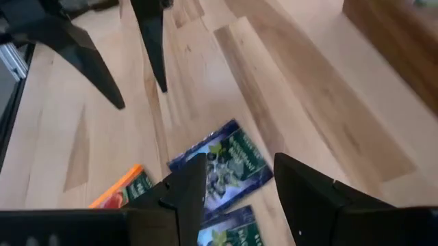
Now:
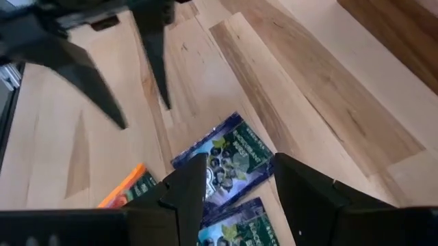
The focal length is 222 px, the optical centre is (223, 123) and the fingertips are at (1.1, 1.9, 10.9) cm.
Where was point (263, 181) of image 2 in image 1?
[255, 189]
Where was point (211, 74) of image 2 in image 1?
[213, 78]
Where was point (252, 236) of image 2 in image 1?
[241, 243]
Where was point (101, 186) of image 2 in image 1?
[99, 181]
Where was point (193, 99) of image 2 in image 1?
[193, 102]
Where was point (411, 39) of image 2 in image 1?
[411, 58]
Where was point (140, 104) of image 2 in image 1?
[141, 102]
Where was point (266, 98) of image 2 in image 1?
[265, 107]
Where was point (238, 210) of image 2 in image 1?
[229, 217]
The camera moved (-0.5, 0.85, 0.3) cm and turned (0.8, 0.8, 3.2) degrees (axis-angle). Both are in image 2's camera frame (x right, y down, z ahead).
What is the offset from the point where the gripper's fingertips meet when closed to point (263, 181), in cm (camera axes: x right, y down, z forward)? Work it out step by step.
In image 1: (255, 189)
Lens distortion: small
Corrected for the turn = (255, 189) rotated by (-0.8, -0.8, -3.2) degrees = (256, 190)
Parallax in y = 190 − 181 = 9 px, too small to triangulate
Estimated depth ≈ 17.1 cm
Right of the camera = (x − centre x) × depth / focal length = (263 − 223) × 17.1 / 222 = 3.1 cm
Down from the camera = (y − centre y) × depth / focal length = (181 − 123) × 17.1 / 222 = 4.5 cm
From the fingertips = (right, down, depth) − fingertips = (3.1, 4.5, 17.1) − (1.1, 1.9, 10.9) = (2.0, 2.6, 6.2) cm
Is that point where the fingertips would close? no
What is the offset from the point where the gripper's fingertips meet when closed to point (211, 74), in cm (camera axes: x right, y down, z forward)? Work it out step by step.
In image 1: (213, 78)
Lens distortion: small
Corrected for the turn = (213, 78) rotated by (-0.8, -0.8, -3.2) degrees = (208, 82)
Parallax in y = 82 − 74 = 8 px, too small to triangulate
Estimated depth ≈ 23.9 cm
Right of the camera = (x − centre x) × depth / focal length = (211 − 223) × 23.9 / 222 = -1.3 cm
Down from the camera = (y − centre y) × depth / focal length = (74 − 123) × 23.9 / 222 = -5.3 cm
From the fingertips = (right, down, depth) − fingertips = (-1.3, -5.3, 23.9) − (1.1, 1.9, 10.9) = (-2.4, -7.2, 13.0) cm
Is that point where the fingertips would close? no
